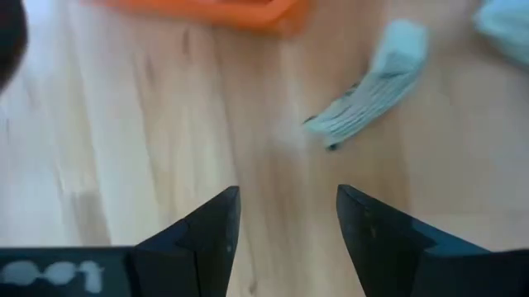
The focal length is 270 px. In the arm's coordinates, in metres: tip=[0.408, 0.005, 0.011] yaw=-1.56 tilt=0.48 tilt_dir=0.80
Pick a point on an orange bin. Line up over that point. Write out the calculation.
Orange bin: at (267, 16)
Going straight down, the gripper lands at: (300, 191)
Error right in the picture ≈ 0.007 m, ignoring height (the point only appears left of the landing spot because of the viewpoint)
Error up in the picture ≈ 0.053 m
Picture right, in the arm's axes = (cos(yaw), sin(yaw)) = (cos(-1.56), sin(-1.56)) = (0.011, -1.000)
Picture up, in the arm's axes = (-sin(yaw), cos(yaw)) = (1.000, 0.011)
Move = error right × picture right + error up × picture up = 0.007 × (0.011, -1.000) + 0.053 × (1.000, 0.011) = (0.053, -0.006) m
Target = tip + move = (0.408, 0.005) + (0.053, -0.006) = (0.461, -0.001) m
Length of the move = √(0.053² + (-0.006)²) = 0.053 m
Lined up before the move (within 0.02 m)? 0.053 ≥ 0.02, so no
